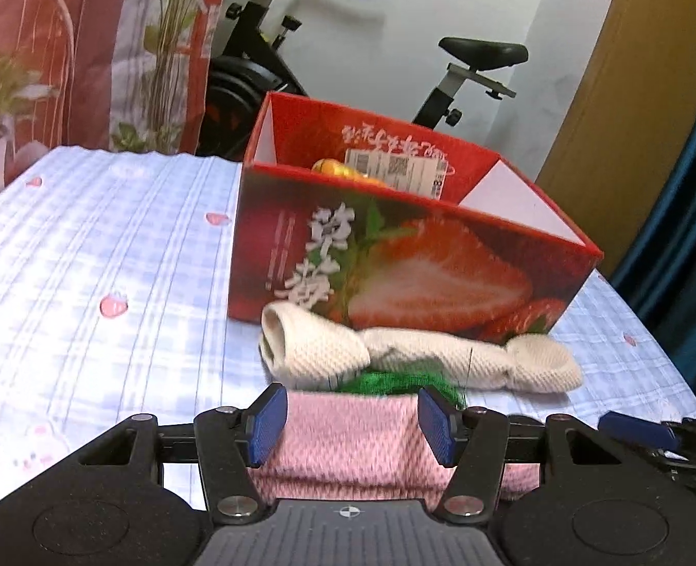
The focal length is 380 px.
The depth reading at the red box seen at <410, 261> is 26.7cm.
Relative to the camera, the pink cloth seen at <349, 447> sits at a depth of 14.5cm.
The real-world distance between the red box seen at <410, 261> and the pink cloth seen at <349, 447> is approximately 15.3cm.
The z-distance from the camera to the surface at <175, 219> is 37.0cm.
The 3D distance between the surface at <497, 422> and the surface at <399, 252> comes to 18.1cm.
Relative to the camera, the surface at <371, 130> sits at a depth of 42.1cm.
